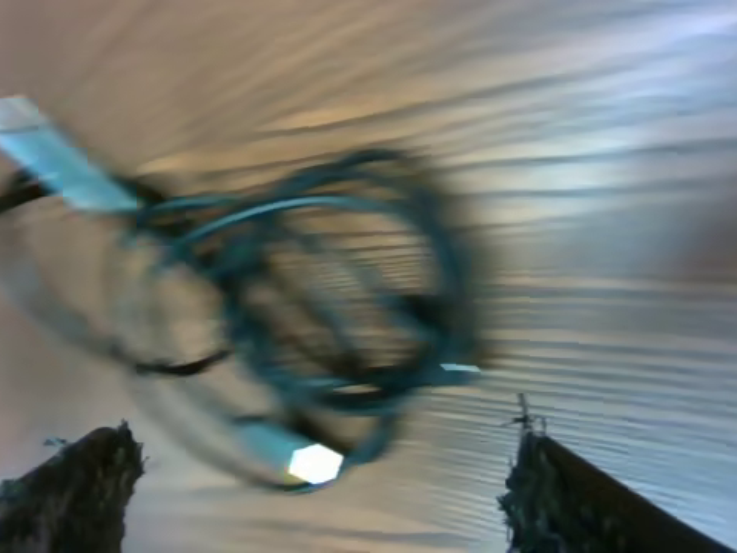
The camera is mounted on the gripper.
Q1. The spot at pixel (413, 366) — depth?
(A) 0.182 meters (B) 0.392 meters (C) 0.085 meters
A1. (A) 0.182 meters

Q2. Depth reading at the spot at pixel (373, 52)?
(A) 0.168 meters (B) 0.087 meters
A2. (A) 0.168 meters

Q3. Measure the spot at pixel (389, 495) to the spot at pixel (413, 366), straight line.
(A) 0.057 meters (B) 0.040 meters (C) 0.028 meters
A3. (A) 0.057 meters

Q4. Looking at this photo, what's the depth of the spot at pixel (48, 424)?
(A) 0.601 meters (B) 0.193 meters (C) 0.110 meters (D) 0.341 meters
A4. (D) 0.341 meters

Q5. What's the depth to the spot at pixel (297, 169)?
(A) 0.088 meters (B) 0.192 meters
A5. (B) 0.192 meters

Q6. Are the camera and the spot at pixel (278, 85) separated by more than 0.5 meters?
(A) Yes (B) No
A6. (B) No

